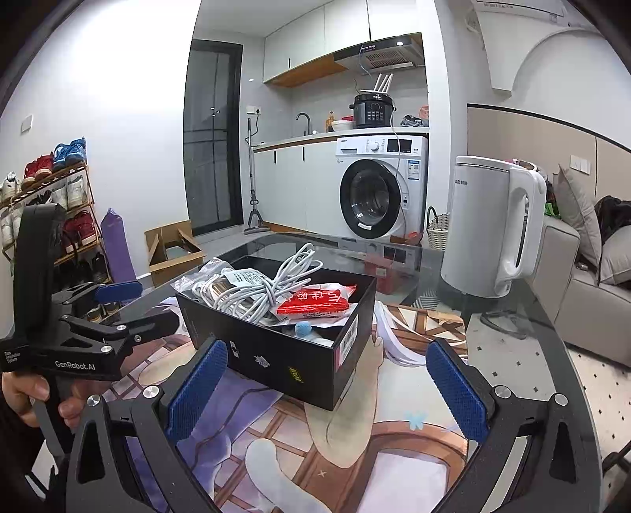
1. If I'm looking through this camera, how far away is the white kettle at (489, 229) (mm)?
306mm
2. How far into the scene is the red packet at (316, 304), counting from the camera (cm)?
20.6cm
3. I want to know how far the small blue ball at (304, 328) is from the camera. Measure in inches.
7.4in
